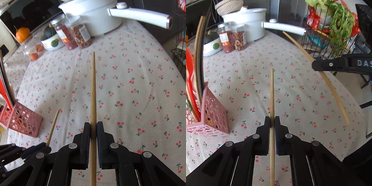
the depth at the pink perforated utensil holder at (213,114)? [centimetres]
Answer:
11.4cm.
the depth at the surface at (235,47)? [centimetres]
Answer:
31.9cm.
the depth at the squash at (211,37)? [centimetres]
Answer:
25.5cm.
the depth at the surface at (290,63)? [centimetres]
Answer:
30.6cm.
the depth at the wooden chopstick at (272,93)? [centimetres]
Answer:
15.0cm.
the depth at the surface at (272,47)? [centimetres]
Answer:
36.4cm.
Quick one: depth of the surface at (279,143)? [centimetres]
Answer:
6.6cm.
